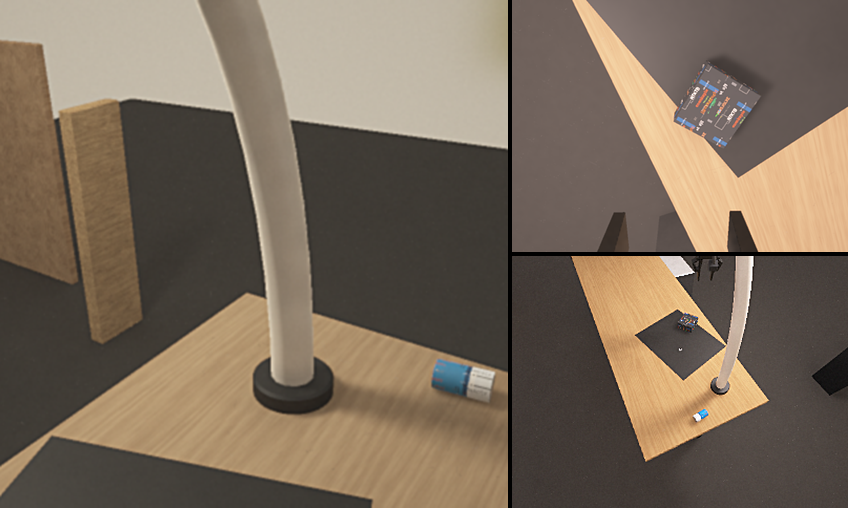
Given 10 centimetres, is the box near (715, 105) nearer the camera than that?
no
Which one's further back, the surface at (734, 166) or the surface at (635, 171)?
the surface at (635, 171)
which one closer to camera, the surface at (587, 79) or the surface at (684, 98)?
the surface at (684, 98)
Depth reading at the surface at (759, 2)?
35.5 centimetres
How far into the scene is the surface at (813, 187), counting from the camera?
46.6 centimetres
distance from camera to the surface at (845, 208)?
48.3 centimetres
